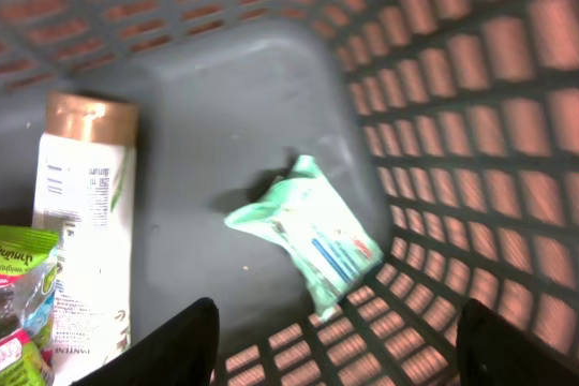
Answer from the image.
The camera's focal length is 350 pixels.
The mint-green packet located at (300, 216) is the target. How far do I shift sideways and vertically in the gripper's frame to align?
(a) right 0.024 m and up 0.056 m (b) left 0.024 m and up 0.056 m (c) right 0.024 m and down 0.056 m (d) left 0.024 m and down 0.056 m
d
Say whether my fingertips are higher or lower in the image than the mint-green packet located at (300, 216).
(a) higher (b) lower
b
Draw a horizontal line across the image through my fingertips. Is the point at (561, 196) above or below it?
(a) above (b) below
a
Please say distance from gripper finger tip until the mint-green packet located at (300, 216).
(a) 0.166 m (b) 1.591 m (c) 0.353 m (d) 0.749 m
a
